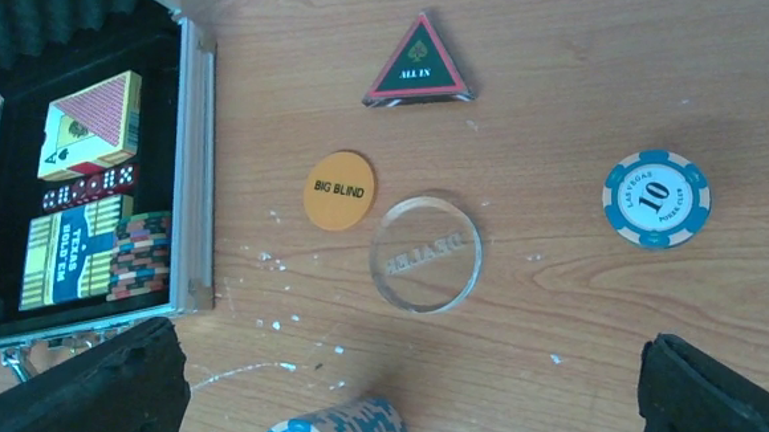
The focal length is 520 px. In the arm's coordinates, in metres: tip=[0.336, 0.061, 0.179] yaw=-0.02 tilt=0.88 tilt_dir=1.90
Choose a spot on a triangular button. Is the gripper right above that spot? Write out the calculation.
Triangular button: at (419, 74)
Spot straight below the gripper: (555, 345)
Error right in the image ≈ -0.063 m
Error up in the image ≈ 0.150 m
Image right, in the arm's axes = (cos(yaw), sin(yaw)) = (cos(-0.02), sin(-0.02)) = (1.000, -0.020)
Image up, in the arm's axes = (-sin(yaw), cos(yaw)) = (0.020, 1.000)
Move = error right × image right + error up × image up = -0.063 × (1.000, -0.020) + 0.150 × (0.020, 1.000) = (-0.060, 0.151) m
Target = tip + move = (0.336, 0.061) + (-0.060, 0.151) = (0.276, 0.212) m
Length of the move = √((-0.060)² + 0.151²) = 0.162 m
Lined up (within 0.02 m)? 0.162 ≥ 0.02, so no
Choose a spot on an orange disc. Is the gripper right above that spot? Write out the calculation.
Orange disc: at (340, 183)
Spot straight below the gripper: (555, 345)
Error right in the image ≈ -0.118 m
Error up in the image ≈ 0.093 m
Image right, in the arm's axes = (cos(yaw), sin(yaw)) = (cos(-0.02), sin(-0.02)) = (1.000, -0.020)
Image up, in the arm's axes = (-sin(yaw), cos(yaw)) = (0.020, 1.000)
Move = error right × image right + error up × image up = -0.118 × (1.000, -0.020) + 0.093 × (0.020, 1.000) = (-0.116, 0.095) m
Target = tip + move = (0.336, 0.061) + (-0.116, 0.095) = (0.220, 0.156) m
Length of the move = √((-0.116)² + 0.095²) = 0.150 m
Lined up (within 0.02 m)? 0.150 ≥ 0.02, so no
